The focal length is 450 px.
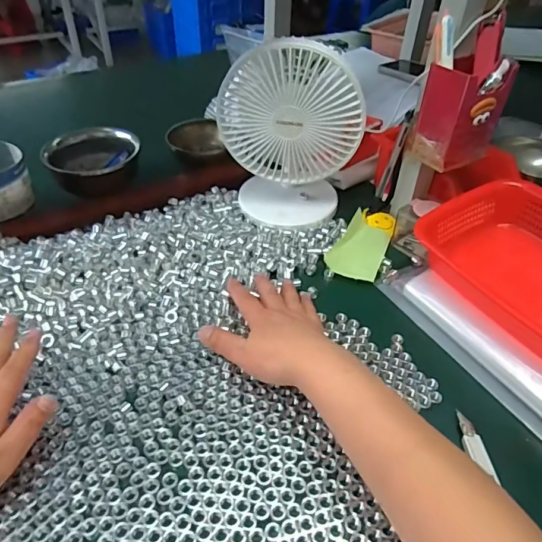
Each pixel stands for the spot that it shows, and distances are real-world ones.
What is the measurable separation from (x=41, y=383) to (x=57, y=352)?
0.04 meters

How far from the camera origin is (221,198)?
617 millimetres

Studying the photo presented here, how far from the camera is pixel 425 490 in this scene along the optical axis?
25.8 centimetres

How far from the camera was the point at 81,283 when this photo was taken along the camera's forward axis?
48.2cm

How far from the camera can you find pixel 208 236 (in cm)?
53.6

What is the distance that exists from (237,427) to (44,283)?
0.837ft

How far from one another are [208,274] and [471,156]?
1.025 ft

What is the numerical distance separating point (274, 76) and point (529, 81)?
3.400ft

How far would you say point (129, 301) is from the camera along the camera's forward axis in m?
0.48

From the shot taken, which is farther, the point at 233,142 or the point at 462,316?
the point at 233,142

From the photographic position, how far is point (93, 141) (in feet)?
2.08

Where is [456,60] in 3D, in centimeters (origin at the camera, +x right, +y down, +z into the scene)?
(18.2, -20.6, 44.2)

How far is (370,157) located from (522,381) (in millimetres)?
384

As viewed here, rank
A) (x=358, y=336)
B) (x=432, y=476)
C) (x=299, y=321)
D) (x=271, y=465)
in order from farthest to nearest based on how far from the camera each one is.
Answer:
1. (x=358, y=336)
2. (x=299, y=321)
3. (x=271, y=465)
4. (x=432, y=476)

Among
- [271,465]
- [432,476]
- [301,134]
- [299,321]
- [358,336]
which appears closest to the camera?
[432,476]

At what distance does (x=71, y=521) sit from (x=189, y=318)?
0.660ft

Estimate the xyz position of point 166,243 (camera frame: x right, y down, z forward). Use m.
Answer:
(-0.120, -0.032, 0.520)

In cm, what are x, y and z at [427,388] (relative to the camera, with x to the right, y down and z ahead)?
(14.2, 10.6, 40.8)

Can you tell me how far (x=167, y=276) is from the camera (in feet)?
1.67

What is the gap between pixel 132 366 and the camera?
0.42 meters

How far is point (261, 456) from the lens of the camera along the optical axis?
36.0 cm

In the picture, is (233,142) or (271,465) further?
(233,142)

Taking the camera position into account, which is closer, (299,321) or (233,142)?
(299,321)
